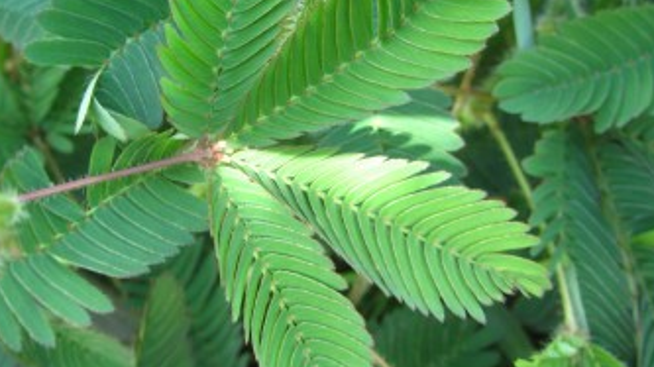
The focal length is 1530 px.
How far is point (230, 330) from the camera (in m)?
0.28
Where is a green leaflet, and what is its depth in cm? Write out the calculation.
Pixel: (405, 226)
Edge pixels: (232, 156), (543, 289)
Span in pixels = √((543 - 232)² + (289 - 156)²) = 338 px
Physical span ≈ 4.7 cm
Distance = focal length · physical span / span in pixels = 1530 · 4.7 / 338 = 21.3 cm
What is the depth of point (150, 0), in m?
0.24
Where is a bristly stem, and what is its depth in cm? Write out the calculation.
Pixel: (560, 265)
Edge pixels: (490, 110), (584, 332)
Span in pixels = √((584 - 490)² + (332 - 110)²) = 241 px
Physical span ≈ 4.0 cm
Distance = focal length · physical span / span in pixels = 1530 · 4.0 / 241 = 25.4 cm
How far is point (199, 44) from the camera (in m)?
0.22
